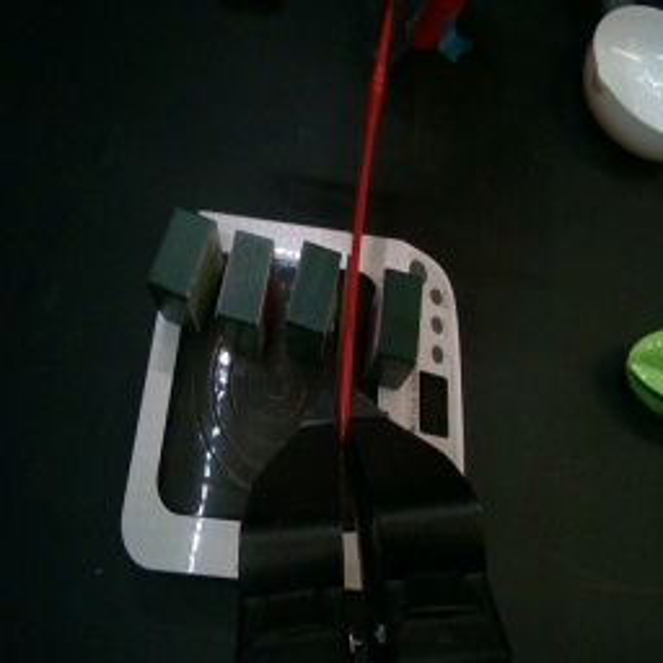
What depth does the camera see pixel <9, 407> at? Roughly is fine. About 22 cm.
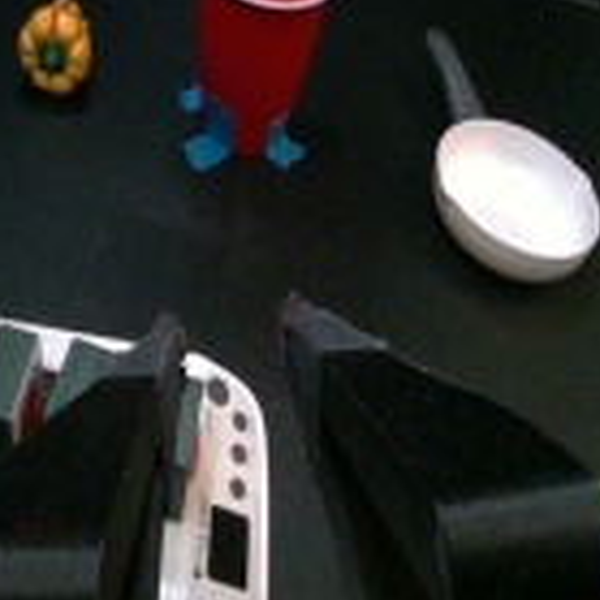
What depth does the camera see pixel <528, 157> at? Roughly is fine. About 49 cm.
